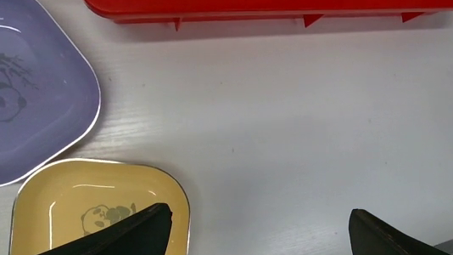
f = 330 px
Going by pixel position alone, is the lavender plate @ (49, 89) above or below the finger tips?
above

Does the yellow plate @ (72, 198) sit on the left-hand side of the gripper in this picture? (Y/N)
Y

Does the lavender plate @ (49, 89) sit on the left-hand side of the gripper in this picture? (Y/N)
Y

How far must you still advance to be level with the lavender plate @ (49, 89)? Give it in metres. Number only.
0.162

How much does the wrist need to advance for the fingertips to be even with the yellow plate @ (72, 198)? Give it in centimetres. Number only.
9.5

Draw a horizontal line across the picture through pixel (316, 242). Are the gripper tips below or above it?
above

